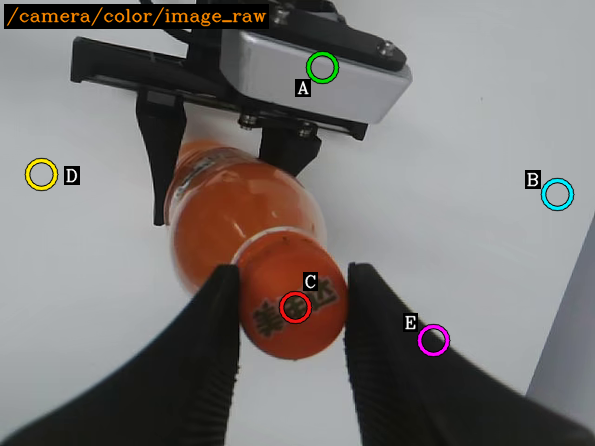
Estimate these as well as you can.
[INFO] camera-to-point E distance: 8.4 cm
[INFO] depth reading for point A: 16.8 cm
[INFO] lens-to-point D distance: 31.2 cm
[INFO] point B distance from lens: 44.1 cm
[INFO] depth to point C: 11.3 cm
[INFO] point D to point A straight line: 23.5 cm
